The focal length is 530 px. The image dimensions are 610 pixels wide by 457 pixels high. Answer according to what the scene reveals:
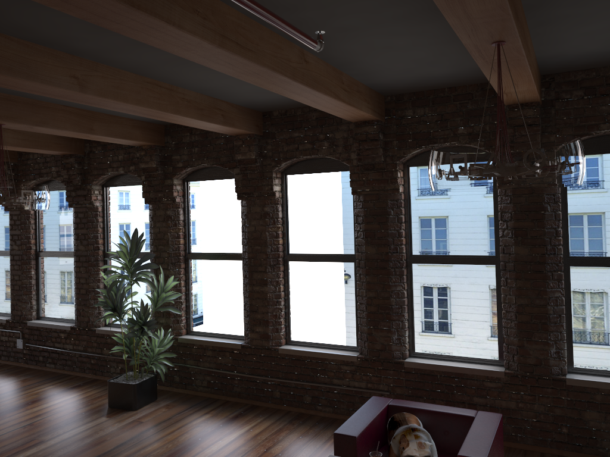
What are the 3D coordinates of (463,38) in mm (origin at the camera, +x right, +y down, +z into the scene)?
(858, -894, 2853)

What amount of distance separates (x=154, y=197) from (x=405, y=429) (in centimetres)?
437

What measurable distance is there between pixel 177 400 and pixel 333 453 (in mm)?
2359

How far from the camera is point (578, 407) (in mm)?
4625

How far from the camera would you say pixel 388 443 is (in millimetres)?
4310

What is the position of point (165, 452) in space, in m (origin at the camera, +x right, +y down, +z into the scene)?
(-1.31, 2.33, 4.95)

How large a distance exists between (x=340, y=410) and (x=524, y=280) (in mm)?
2373

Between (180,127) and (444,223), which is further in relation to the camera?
(180,127)

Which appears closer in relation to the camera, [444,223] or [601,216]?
[601,216]

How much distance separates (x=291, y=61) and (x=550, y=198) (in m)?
2.73

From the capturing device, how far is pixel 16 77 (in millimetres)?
3397

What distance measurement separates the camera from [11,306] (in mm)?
8192

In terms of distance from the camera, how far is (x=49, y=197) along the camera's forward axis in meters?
5.04

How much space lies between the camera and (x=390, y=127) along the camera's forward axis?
17.6 ft

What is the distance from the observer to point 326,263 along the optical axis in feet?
19.5

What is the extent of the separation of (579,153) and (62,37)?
3.16 metres

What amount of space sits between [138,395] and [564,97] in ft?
17.8

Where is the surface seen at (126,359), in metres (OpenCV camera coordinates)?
(-2.38, 2.08, 7.05)

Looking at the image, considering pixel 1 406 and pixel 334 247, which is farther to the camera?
pixel 1 406

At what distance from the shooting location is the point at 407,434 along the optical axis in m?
3.78

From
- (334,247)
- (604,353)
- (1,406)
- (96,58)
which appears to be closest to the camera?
(96,58)

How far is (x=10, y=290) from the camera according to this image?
829 centimetres

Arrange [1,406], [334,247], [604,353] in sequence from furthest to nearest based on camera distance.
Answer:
1. [1,406]
2. [334,247]
3. [604,353]
